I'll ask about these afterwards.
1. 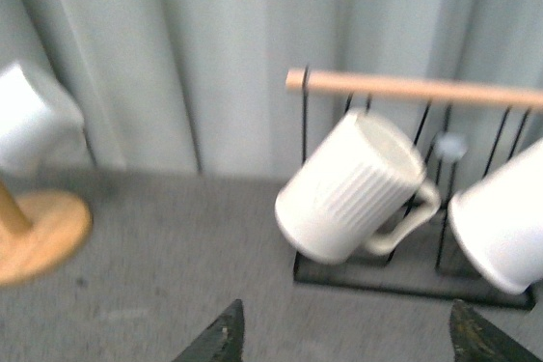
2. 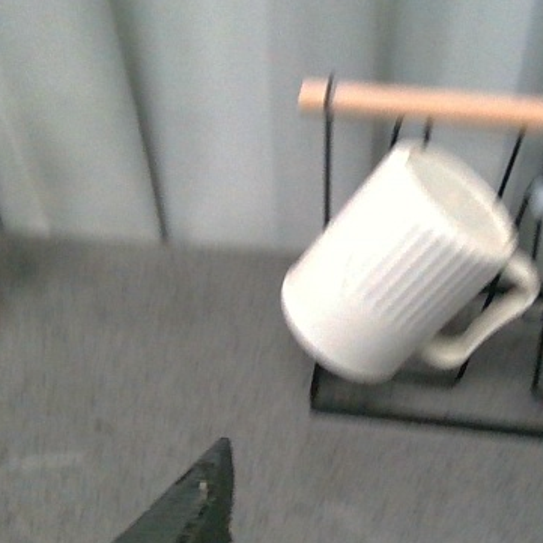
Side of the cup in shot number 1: right.
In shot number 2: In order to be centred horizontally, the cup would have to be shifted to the left.
